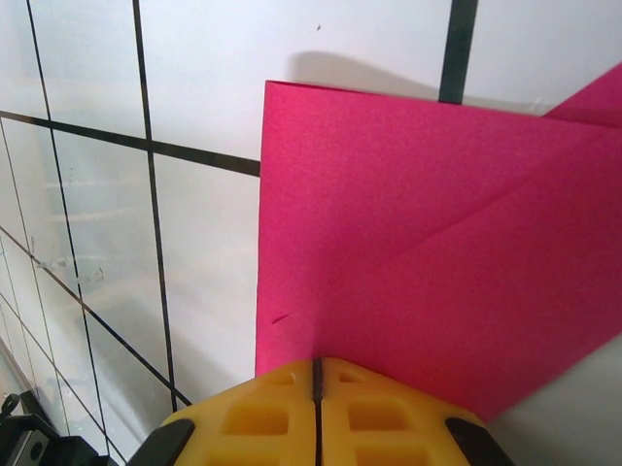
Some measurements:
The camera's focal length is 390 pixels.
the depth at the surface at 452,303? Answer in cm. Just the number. 6.7
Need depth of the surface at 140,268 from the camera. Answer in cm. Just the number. 15.5
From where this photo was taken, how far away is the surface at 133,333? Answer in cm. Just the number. 17.7
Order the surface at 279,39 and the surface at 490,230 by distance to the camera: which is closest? surface at 490,230
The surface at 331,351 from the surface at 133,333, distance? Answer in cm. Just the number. 12.4
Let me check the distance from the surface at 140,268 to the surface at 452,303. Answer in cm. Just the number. 12.8
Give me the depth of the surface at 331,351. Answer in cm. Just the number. 9.0
